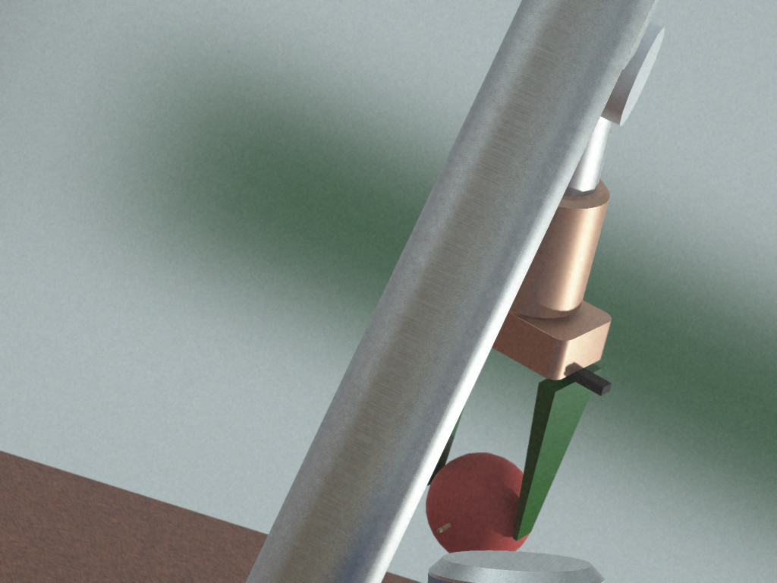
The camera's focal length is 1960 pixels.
Looking at the surface at column 635, row 84 and the surface at column 421, row 301, the one further back is the surface at column 635, row 84.
The depth of the surface at column 589, row 263 exceeds that of the surface at column 539, row 194 by 0.379 metres.
As far as I can tell, the surface at column 57, row 495 is 4.893 metres from the camera.
As the crow flies, the surface at column 589, row 263 to the surface at column 635, row 84 is 0.107 metres.
As the crow flies, the surface at column 57, row 495 to the surface at column 421, row 301 is 4.363 metres.
The camera sees the surface at column 480, row 454 at a depth of 1.113 metres.
